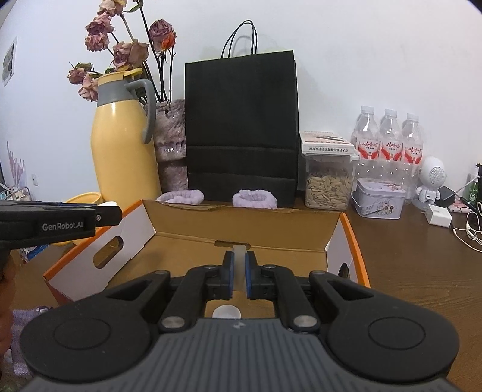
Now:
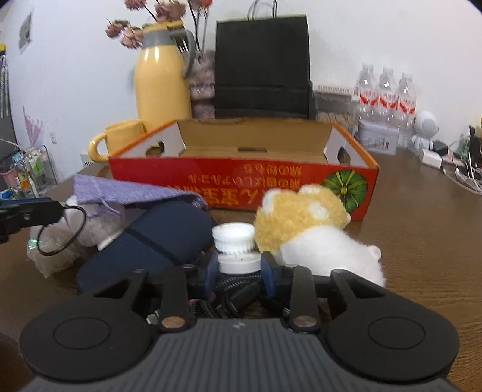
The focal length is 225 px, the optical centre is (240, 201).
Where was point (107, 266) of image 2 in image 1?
out of view
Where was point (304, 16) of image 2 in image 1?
[291, 51]
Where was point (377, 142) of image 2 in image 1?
[379, 208]
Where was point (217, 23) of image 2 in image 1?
[186, 64]
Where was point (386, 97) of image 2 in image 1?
[389, 148]
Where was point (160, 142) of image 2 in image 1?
[118, 237]
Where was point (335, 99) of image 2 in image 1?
[330, 161]
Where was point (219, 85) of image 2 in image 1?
[191, 144]
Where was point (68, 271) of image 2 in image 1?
out of view
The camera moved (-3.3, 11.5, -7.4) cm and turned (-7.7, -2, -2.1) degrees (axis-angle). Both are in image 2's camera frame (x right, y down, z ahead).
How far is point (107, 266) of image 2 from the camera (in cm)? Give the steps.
Same point in image 1: out of view, so can't triangulate
Estimated depth ~ 14.8 cm
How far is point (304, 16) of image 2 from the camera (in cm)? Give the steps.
Same point in image 1: (291, 51)
Lens distortion: too large to triangulate
Estimated depth ~ 37.8 cm
